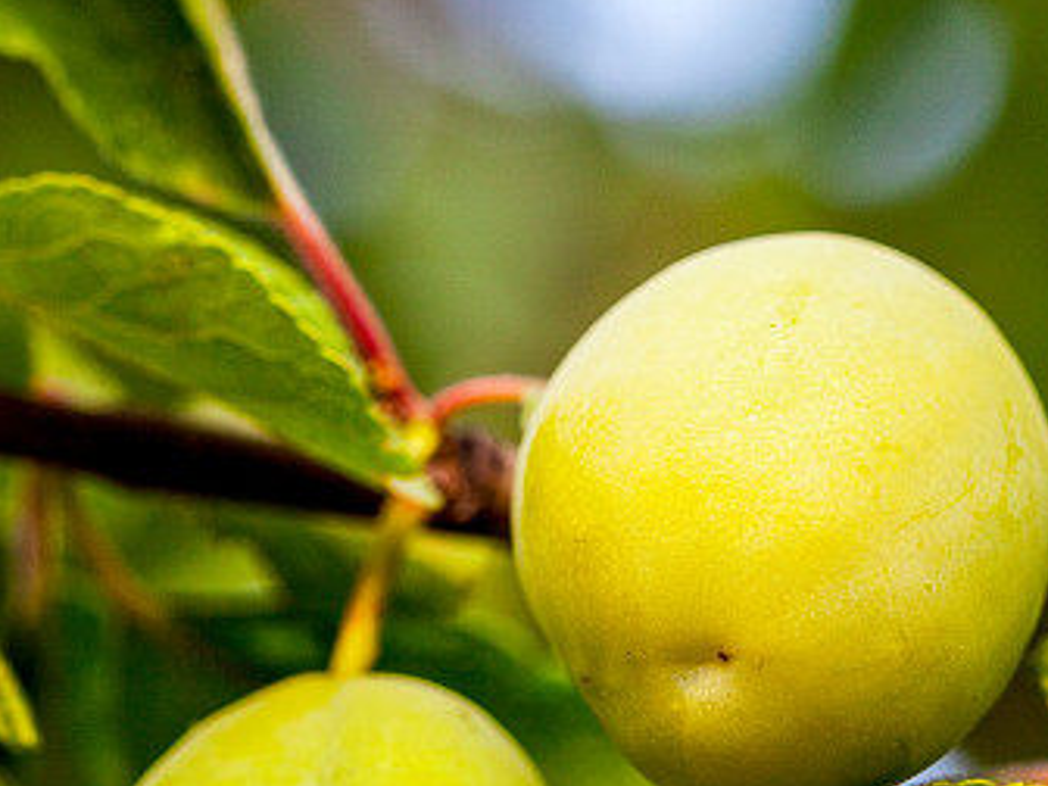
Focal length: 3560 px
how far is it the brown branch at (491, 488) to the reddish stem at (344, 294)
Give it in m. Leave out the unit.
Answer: 0.019
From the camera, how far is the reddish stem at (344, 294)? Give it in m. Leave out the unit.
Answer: 0.248
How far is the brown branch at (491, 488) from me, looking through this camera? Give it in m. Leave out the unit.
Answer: 0.239
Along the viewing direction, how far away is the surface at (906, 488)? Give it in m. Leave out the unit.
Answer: 0.201
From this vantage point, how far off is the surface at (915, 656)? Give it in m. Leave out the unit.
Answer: 0.201
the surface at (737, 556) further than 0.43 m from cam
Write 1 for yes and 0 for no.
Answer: 0
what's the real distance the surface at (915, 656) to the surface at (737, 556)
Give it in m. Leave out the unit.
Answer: 0.012
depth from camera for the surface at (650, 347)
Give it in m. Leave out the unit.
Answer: 0.207
